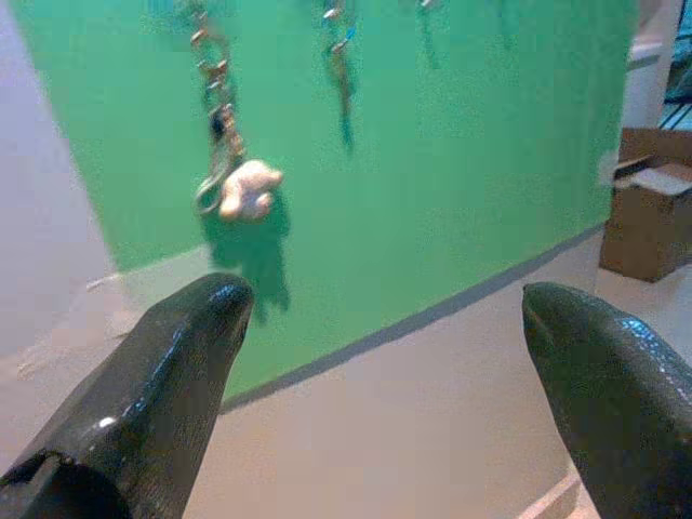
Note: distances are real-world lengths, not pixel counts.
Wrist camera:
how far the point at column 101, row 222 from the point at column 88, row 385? Best guess: 24.0 cm.
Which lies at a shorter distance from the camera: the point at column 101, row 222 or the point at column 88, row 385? That would be the point at column 88, row 385.
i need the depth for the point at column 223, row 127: 28.0 cm from the camera.
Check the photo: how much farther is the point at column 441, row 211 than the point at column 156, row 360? By about 34.2 cm.
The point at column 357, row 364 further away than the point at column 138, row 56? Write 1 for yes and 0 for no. 1
